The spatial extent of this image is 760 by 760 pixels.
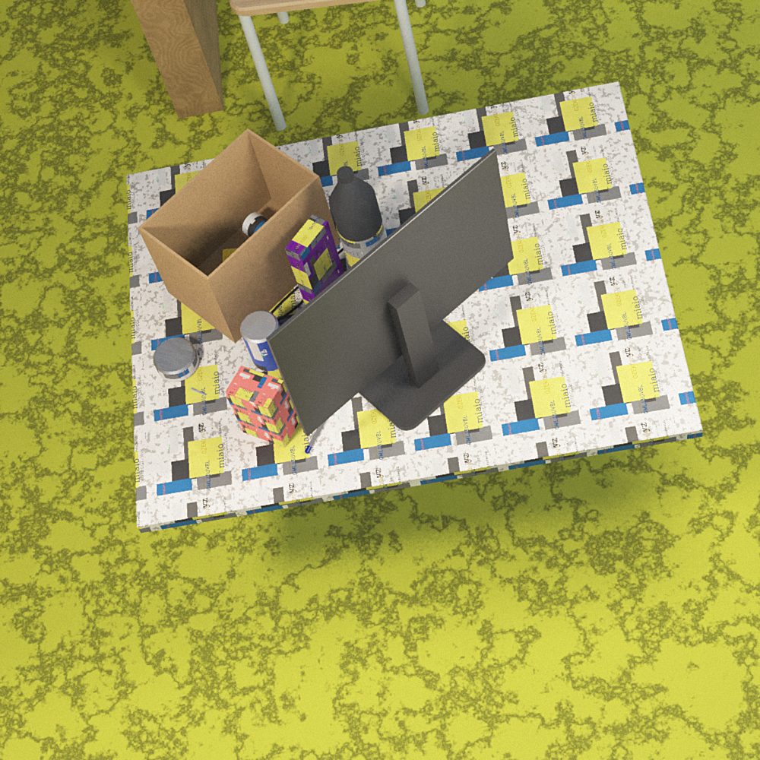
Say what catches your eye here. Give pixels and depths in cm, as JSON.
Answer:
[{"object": "box", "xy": [314, 258], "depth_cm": 320.0}, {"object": "can", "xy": [175, 359], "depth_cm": 326.9}]

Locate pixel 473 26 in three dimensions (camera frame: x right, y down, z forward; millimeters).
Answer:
(250, -950, 4524)

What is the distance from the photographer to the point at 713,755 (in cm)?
339.4

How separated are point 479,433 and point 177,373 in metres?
0.604

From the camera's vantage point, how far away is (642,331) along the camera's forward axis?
3171 mm

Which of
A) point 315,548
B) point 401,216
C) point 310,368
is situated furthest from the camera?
point 315,548

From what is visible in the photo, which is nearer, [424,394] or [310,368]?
[310,368]

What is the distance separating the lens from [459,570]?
3.698 metres

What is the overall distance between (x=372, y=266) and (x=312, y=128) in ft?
5.393

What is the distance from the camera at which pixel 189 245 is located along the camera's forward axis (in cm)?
335.8

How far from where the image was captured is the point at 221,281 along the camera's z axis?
3.160m

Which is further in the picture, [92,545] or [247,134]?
[92,545]

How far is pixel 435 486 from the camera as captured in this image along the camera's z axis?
381.7cm

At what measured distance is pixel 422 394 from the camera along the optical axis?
10.391ft

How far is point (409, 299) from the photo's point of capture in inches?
116.37

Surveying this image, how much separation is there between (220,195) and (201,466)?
556 millimetres

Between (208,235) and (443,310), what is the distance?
1.835ft

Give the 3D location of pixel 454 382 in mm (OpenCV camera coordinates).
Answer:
(139, 5, 3169)
